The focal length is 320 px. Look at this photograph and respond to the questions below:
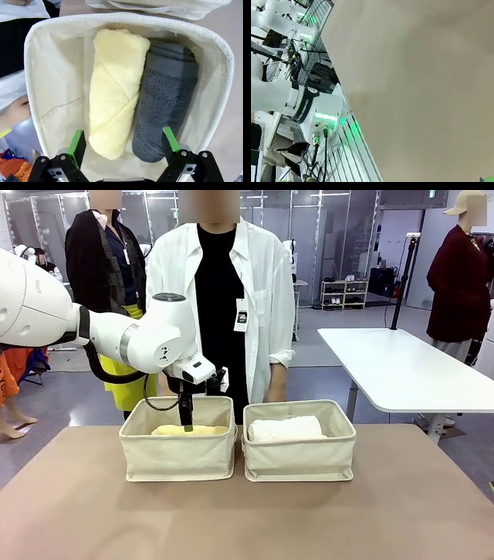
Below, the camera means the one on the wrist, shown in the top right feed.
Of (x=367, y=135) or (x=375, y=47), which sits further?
(x=375, y=47)

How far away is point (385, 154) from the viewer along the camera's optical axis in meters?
0.474

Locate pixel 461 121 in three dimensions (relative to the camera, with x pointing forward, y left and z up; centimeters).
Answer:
(35.5, -10.1, -3.4)

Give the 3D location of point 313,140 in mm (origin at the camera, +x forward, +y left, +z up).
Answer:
(1090, 207, -170)

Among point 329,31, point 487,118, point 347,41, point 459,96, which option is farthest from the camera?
point 329,31

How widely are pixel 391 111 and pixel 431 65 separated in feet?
0.337

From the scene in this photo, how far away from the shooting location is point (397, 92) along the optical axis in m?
0.508

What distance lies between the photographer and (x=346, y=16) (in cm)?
96.2

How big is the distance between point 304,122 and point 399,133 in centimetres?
67.5

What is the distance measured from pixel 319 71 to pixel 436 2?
1.710m

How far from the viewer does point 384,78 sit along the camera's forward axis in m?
0.570

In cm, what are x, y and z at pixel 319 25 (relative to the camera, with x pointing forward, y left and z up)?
(224.8, 38.3, 46.9)

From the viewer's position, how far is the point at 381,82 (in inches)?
22.59

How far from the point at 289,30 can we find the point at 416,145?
6.551 ft

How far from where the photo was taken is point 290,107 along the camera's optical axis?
3.427 ft

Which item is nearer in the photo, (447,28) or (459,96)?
(459,96)

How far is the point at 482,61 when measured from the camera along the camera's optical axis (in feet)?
1.177

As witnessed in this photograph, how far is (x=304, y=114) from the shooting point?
107.0cm

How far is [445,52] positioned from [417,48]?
77mm

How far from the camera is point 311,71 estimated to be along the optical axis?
83.16 inches

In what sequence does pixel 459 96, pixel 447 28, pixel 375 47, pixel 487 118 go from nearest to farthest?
1. pixel 487 118
2. pixel 459 96
3. pixel 447 28
4. pixel 375 47

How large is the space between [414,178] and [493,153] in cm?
12.9
